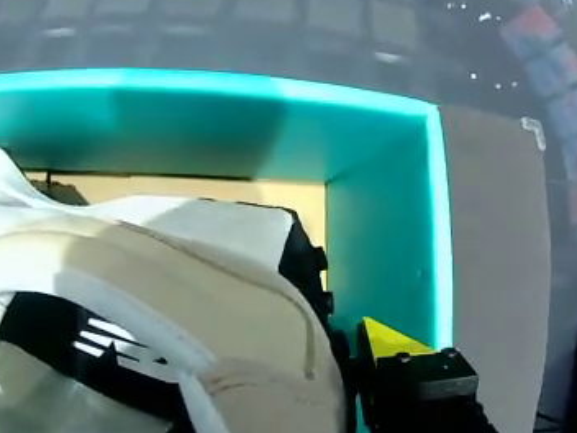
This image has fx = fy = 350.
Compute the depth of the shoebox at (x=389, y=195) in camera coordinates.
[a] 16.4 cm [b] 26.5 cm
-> a
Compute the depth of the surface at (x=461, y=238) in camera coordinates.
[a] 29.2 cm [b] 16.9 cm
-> a
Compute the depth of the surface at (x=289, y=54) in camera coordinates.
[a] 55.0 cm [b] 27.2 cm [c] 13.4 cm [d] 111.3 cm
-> b
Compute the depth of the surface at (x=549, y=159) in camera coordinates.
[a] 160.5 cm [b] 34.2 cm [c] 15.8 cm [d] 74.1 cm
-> b
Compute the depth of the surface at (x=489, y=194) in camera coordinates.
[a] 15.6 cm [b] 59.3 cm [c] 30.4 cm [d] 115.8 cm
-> c
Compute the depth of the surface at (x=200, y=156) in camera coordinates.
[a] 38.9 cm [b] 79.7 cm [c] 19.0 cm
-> c
